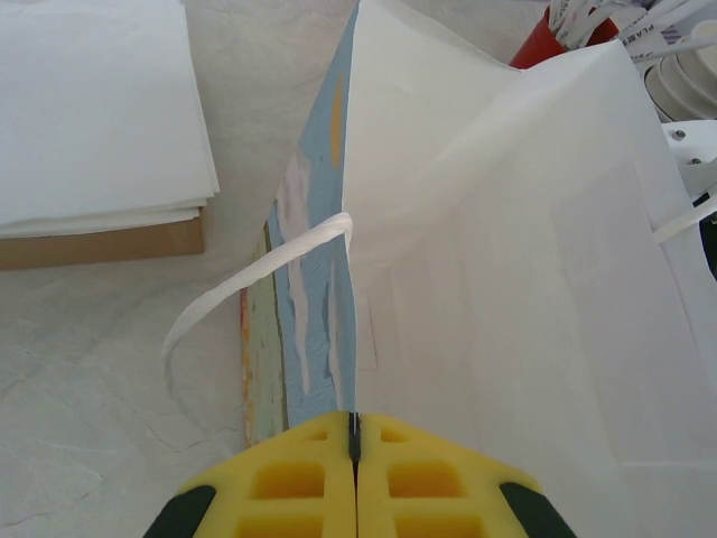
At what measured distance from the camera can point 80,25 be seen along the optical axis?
346 millimetres

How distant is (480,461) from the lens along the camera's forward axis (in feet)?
0.224

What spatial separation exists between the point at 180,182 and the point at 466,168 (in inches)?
8.02

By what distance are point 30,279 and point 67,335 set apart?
53 mm

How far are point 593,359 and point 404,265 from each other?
0.152 m

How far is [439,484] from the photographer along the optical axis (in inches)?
2.75

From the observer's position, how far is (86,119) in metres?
0.319

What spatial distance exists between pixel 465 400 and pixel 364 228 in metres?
0.118

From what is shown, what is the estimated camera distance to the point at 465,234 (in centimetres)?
25.6

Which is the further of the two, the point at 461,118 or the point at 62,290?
the point at 62,290

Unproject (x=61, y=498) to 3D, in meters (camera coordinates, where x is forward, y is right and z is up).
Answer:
(0.280, -0.187, -0.147)

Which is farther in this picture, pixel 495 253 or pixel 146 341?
pixel 146 341

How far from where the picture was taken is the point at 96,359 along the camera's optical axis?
316 mm

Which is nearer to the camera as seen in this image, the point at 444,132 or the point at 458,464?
the point at 458,464

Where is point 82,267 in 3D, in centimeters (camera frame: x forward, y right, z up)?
(33.7, -20.9, 0.2)

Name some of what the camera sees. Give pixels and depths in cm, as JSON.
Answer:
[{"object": "white paper bag", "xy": [503, 280], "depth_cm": 23.1}]

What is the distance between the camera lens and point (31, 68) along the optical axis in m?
0.323

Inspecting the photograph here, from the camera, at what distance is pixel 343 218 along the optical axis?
0.112 m
